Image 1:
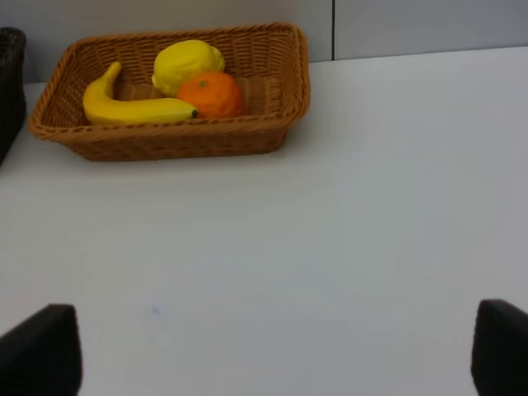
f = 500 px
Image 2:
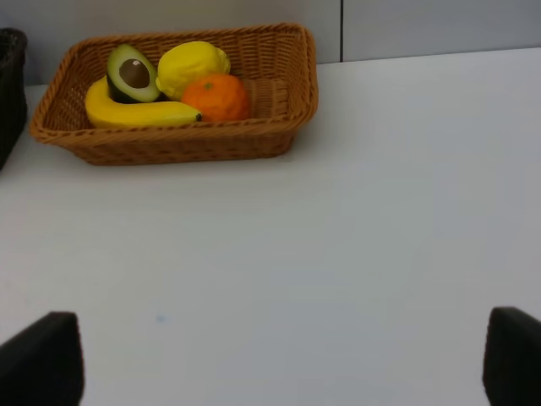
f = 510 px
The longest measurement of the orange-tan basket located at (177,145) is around 29.9 centimetres.
